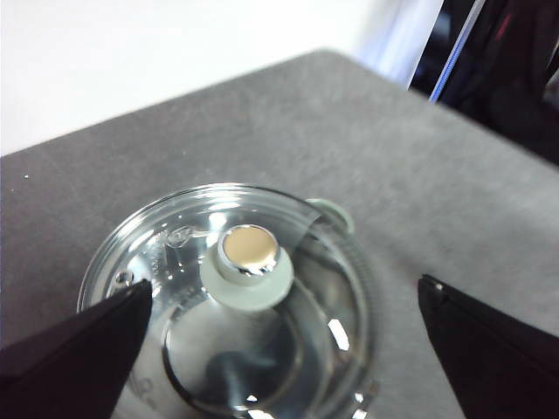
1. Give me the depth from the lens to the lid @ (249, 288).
It's 11.5 inches away.
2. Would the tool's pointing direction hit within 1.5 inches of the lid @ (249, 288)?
no
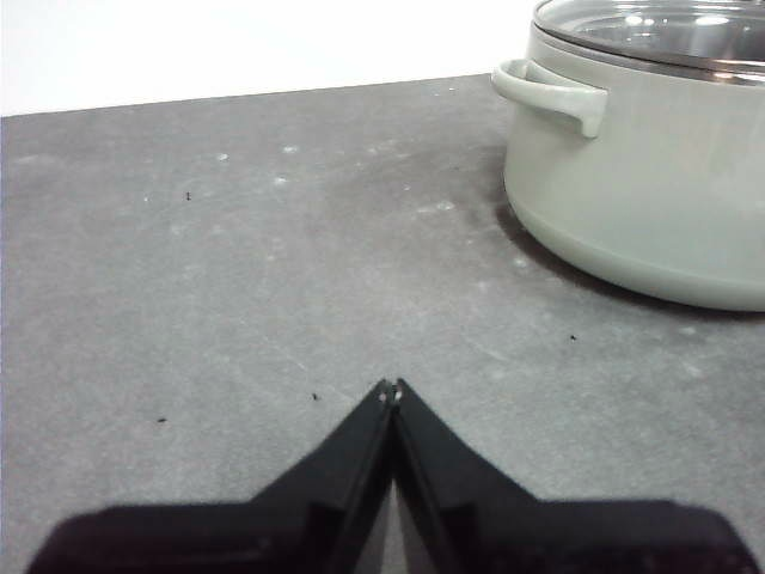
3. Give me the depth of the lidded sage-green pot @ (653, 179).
It's 10.8 inches away.
